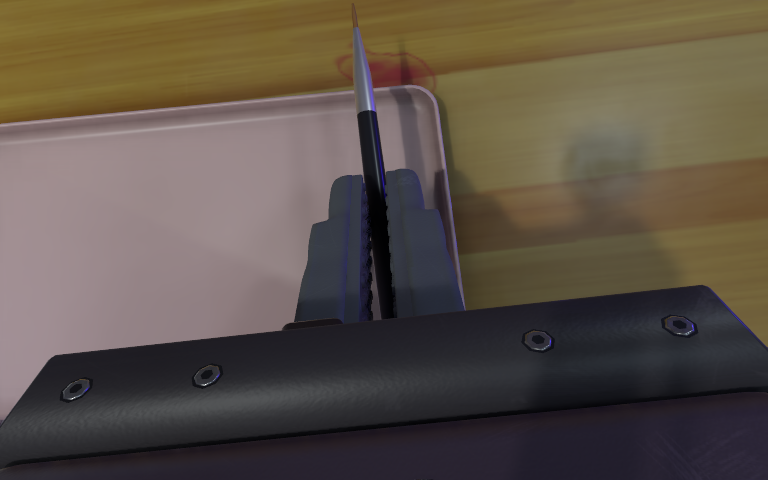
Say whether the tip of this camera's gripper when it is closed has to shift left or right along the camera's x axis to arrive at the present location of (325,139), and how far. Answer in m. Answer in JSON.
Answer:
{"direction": "left", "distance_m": 0.025}

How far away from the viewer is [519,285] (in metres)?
0.207

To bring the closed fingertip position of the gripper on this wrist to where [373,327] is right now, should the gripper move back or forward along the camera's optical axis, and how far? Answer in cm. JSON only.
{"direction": "back", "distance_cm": 8.6}

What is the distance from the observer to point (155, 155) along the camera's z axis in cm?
21.6

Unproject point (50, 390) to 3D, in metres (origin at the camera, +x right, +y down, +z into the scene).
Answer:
(-0.052, 0.023, 0.074)

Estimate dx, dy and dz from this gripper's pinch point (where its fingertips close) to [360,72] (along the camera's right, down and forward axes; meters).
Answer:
(-0.006, -0.046, 0.009)

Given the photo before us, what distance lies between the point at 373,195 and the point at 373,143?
0.063 ft

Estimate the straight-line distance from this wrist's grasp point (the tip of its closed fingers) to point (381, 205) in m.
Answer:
0.003

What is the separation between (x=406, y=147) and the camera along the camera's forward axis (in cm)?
21.6

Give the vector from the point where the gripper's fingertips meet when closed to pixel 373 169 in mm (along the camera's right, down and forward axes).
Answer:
(-1, -10, 1)

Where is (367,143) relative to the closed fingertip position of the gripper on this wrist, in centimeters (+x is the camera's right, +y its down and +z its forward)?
(-0.4, -1.9, 0.3)

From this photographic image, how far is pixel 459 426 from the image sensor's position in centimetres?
6.0

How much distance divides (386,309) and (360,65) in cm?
8.9

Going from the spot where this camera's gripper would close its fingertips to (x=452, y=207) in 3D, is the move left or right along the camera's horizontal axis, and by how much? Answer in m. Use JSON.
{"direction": "right", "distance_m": 0.033}

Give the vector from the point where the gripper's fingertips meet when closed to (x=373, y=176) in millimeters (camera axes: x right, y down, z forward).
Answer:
(-1, -8, 1)

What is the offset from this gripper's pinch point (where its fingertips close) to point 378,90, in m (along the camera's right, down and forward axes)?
(0.000, -0.052, 0.048)

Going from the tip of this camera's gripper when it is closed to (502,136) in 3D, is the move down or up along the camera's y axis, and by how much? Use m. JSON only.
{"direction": "up", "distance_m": 0.034}

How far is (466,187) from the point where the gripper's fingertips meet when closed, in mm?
67

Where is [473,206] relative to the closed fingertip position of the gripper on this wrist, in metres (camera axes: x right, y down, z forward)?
(0.043, -0.001, 0.051)
